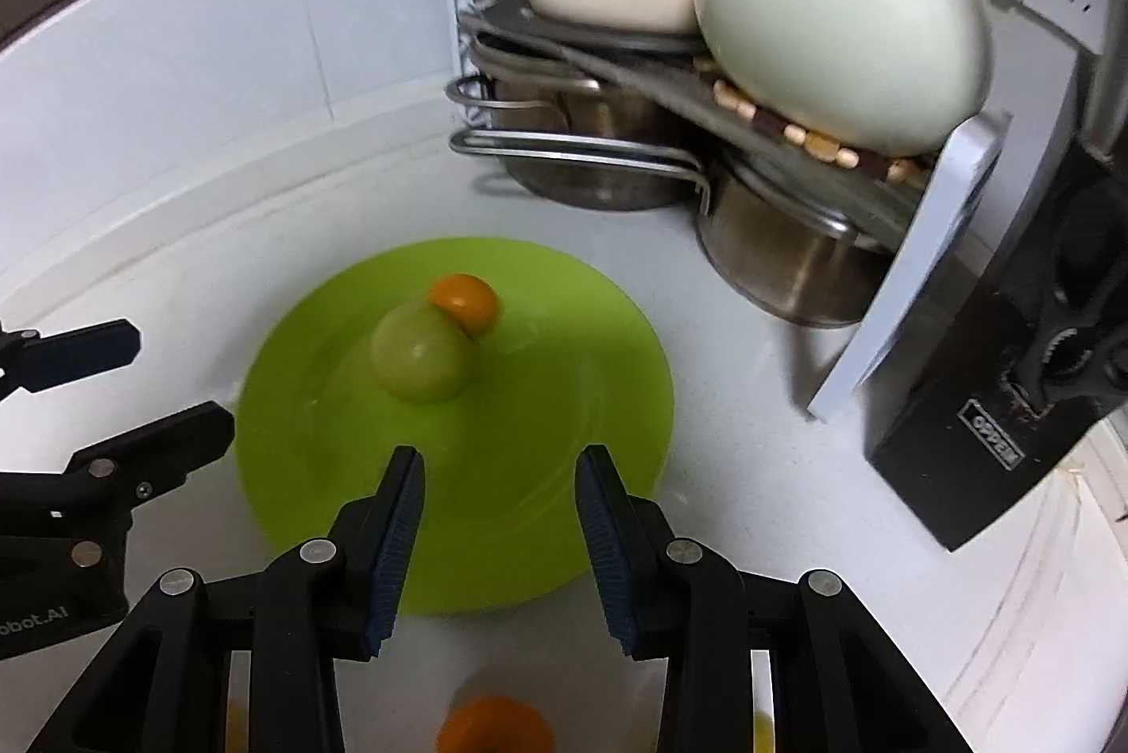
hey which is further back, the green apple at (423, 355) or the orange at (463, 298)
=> orange
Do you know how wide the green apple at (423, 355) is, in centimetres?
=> 5.1
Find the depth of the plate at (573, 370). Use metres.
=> 0.250
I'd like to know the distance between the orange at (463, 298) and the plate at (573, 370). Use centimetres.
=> 6.7
